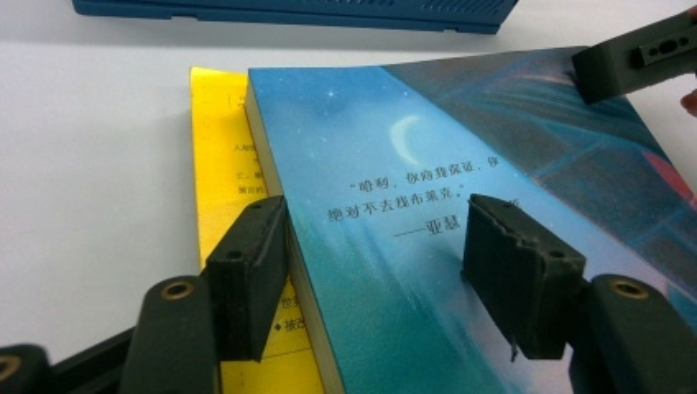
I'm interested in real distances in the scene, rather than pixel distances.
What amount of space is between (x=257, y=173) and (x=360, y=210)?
44 mm

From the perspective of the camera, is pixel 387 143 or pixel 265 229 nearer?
pixel 265 229

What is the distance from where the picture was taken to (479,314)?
86 millimetres

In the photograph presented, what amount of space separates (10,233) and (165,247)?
0.042 m

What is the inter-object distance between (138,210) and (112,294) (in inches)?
1.12

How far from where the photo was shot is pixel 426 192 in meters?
0.099

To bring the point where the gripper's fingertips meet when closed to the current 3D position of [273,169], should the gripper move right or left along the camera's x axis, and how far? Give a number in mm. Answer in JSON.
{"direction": "left", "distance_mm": 29}

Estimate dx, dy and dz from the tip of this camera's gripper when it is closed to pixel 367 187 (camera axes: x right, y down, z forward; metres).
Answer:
(-0.004, -0.010, -0.019)

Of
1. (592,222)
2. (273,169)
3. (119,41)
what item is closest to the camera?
(273,169)

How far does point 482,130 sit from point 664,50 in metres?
0.097

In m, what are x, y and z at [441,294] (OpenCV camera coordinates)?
(0.023, 0.024, 0.086)

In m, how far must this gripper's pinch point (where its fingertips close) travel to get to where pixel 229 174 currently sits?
0.050

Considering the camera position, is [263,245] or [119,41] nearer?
[263,245]

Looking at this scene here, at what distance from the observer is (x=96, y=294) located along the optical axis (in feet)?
0.339

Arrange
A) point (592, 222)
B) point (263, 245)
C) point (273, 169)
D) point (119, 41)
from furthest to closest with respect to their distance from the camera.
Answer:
1. point (119, 41)
2. point (592, 222)
3. point (273, 169)
4. point (263, 245)

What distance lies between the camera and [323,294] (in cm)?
7.9

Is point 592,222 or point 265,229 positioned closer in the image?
point 265,229

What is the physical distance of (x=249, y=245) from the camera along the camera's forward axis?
69mm

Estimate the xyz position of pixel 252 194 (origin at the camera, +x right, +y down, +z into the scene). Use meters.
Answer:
(-0.031, -0.001, 0.114)

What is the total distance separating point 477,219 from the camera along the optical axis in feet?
0.279

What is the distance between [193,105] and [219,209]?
0.041 m

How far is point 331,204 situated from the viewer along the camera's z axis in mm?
90

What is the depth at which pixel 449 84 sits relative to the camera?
13.2cm

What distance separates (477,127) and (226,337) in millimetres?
101

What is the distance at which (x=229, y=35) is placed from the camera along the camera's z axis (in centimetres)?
17.4

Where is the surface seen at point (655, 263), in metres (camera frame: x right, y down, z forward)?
(0.099, 0.021, 0.114)

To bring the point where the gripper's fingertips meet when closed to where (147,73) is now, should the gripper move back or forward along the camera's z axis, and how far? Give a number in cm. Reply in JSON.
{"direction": "forward", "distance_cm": 3.5}
